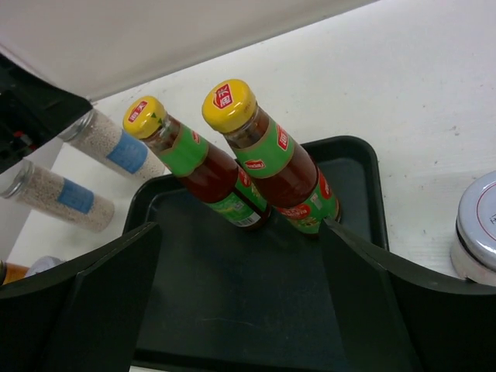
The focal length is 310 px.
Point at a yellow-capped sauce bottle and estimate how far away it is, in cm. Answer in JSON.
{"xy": [283, 170], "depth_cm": 21.9}
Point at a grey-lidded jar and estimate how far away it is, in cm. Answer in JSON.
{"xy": [94, 133], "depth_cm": 38.8}
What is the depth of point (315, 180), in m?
0.25
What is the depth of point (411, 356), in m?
0.07
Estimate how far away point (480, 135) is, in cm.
28.6
